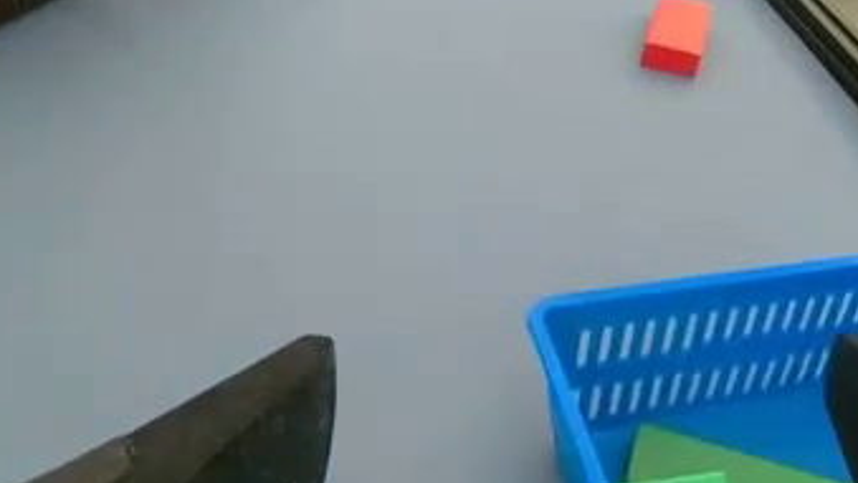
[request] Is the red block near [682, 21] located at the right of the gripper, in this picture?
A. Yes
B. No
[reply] A.
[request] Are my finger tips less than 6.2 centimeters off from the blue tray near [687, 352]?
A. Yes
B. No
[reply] B.
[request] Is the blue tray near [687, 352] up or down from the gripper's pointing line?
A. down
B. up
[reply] A.
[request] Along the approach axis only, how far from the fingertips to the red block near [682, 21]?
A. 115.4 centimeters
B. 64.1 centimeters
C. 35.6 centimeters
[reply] C.
